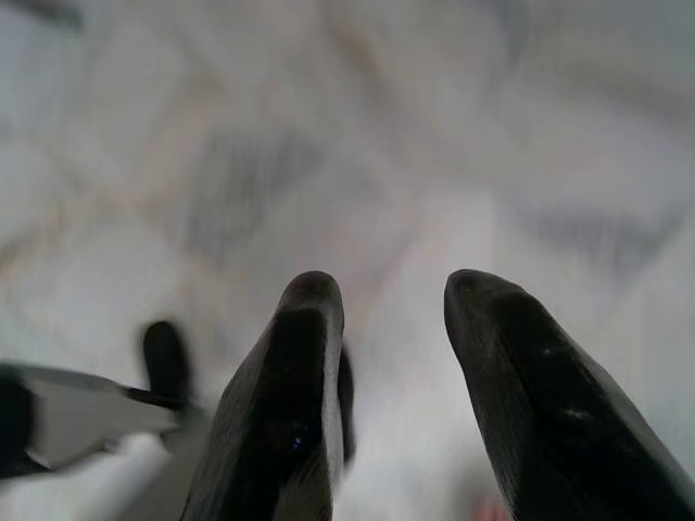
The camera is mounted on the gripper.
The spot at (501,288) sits 3.3 inches from the camera.
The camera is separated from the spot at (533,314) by 2.8 inches.
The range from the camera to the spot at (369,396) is 24.9 inches.
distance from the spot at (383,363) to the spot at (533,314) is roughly 22.9 inches
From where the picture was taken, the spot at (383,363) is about 25.0 inches away.
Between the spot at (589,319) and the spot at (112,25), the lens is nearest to the spot at (589,319).
